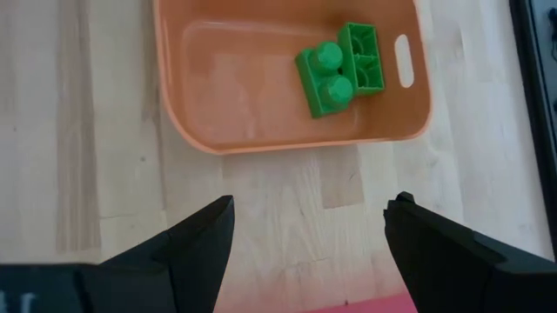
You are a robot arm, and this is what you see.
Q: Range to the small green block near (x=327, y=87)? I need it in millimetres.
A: 244
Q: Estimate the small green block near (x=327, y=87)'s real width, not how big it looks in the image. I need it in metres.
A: 0.036
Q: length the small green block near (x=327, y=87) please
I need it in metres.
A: 0.059
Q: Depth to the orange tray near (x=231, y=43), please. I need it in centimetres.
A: 25.4
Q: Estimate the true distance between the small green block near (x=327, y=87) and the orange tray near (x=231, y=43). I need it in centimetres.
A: 9.6
